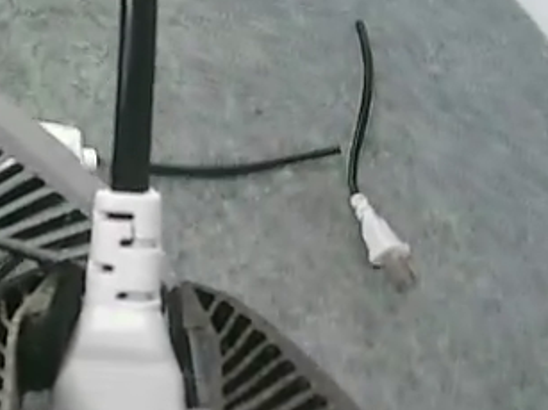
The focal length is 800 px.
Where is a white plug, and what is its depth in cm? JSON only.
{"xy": [390, 254], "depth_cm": 38.5}
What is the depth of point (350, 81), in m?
0.422
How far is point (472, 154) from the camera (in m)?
0.423
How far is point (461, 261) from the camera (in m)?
0.395
